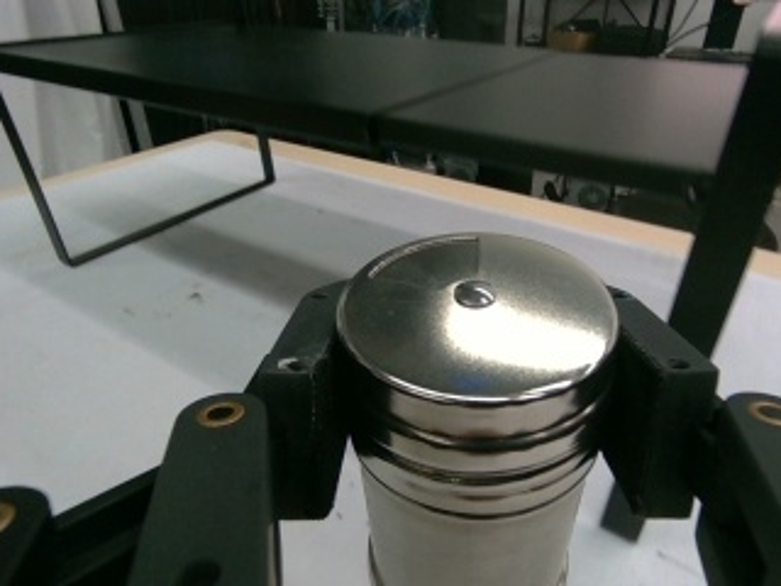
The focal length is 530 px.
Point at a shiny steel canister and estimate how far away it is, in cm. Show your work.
Location: (477, 313)
Opposite edges: (355, 410), (596, 410)
Size in pixels = 596 - 355 = 241 px
Real size ~ 3.3 cm
Distance = focal length * real size / size in pixels = 530 * 3.3 / 241 = 7.3 cm
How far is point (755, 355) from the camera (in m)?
0.307
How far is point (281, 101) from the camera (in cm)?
21.0
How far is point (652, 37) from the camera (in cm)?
261.4
